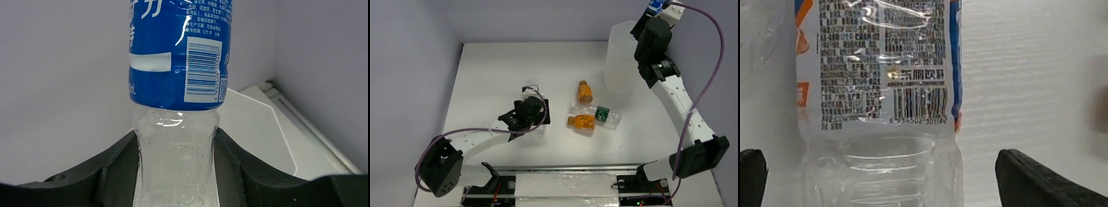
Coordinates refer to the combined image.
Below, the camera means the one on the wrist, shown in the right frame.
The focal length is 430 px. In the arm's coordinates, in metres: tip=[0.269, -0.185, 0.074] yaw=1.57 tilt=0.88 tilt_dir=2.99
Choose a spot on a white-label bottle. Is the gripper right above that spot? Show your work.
White-label bottle: at (876, 61)
Where the gripper would land: (878, 156)
Offset right in the picture: about -0.001 m
Offset up in the picture: about 0.033 m
Picture right, in the arm's axes = (cos(yaw), sin(yaw)) = (cos(1.57), sin(1.57)) = (0.001, 1.000)
Picture up, in the arm's axes = (-sin(yaw), cos(yaw)) = (-1.000, 0.001)
Move = offset right * picture right + offset up * picture up = -0.001 * (0.001, 1.000) + 0.033 * (-1.000, 0.001) = (-0.033, -0.001) m
Goal = tip + move = (0.269, -0.185) + (-0.033, -0.001) = (0.236, -0.186) m
Length of the move = sqrt((-0.033)^2 + (-0.001)^2) = 0.033 m
Lined up (within 0.02 m)? 0.033 >= 0.02, so no
